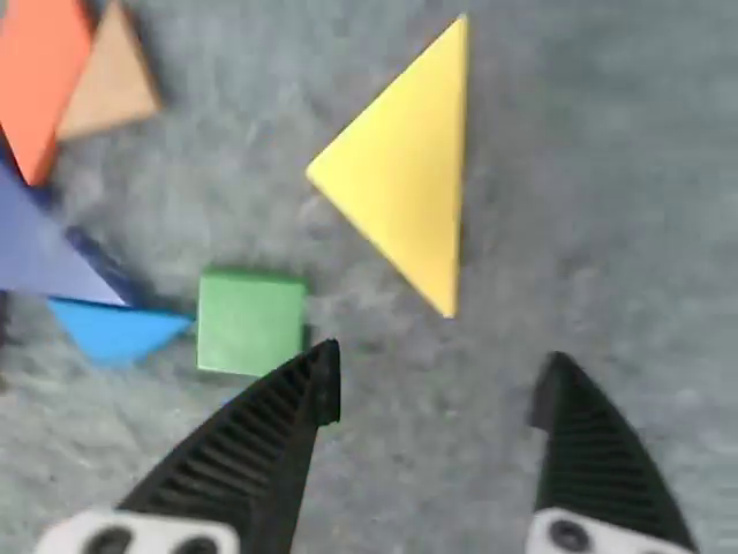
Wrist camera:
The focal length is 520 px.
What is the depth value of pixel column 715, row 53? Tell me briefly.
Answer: 16.6 centimetres or so.
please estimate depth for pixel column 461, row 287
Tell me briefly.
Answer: Maybe 18.2 centimetres.
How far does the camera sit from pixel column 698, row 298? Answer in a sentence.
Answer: It's roughly 18.2 centimetres from the lens.
